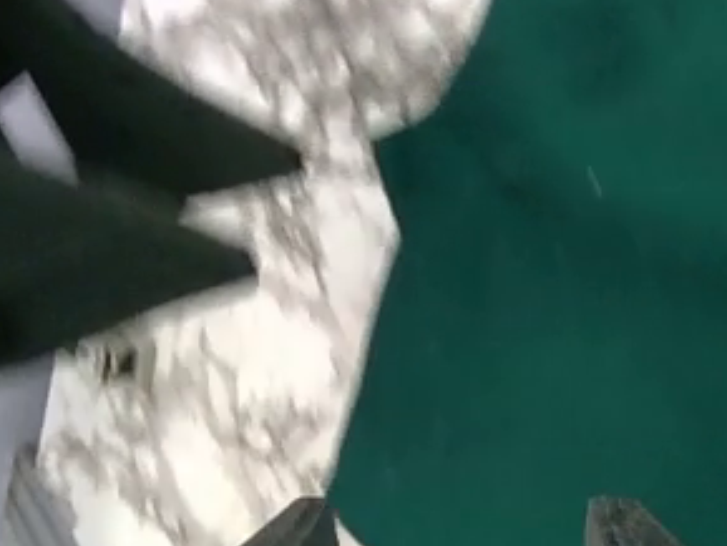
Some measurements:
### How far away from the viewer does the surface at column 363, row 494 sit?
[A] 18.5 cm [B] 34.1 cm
B

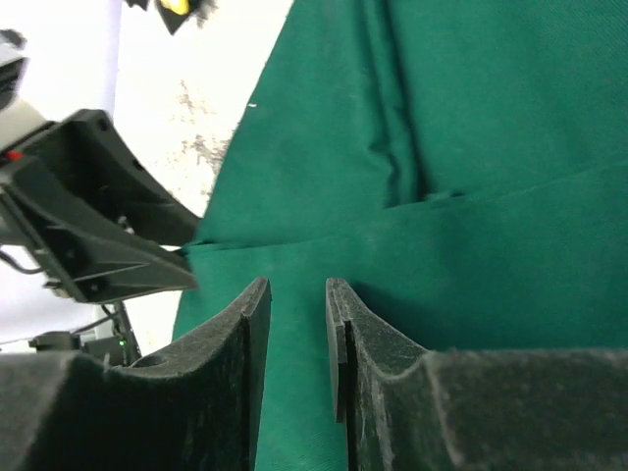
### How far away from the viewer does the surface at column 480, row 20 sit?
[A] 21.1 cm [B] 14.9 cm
B

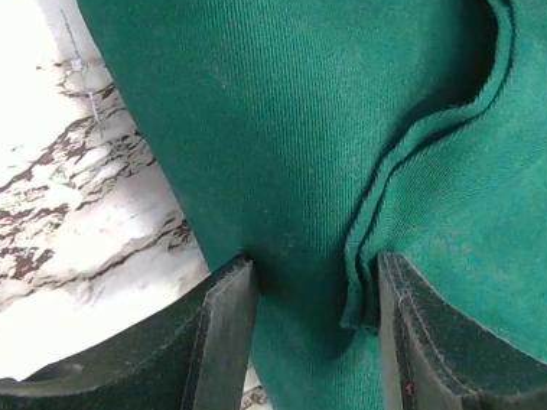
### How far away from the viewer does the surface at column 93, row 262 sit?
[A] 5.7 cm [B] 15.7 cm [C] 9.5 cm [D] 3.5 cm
B

